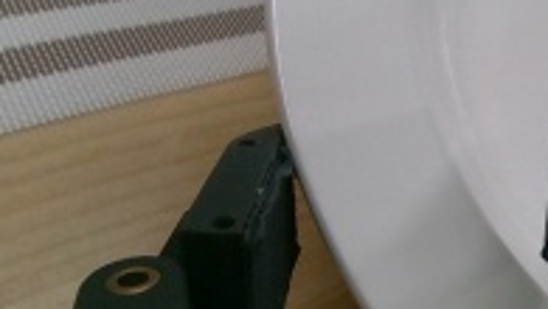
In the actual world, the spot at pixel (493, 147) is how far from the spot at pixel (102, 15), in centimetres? 11.8
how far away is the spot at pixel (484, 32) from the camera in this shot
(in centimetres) 14.2
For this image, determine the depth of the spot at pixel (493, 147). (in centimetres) 12.9
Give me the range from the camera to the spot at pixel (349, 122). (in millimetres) 93
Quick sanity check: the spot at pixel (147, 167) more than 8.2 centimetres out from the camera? yes
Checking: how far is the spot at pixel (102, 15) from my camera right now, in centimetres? 18.4
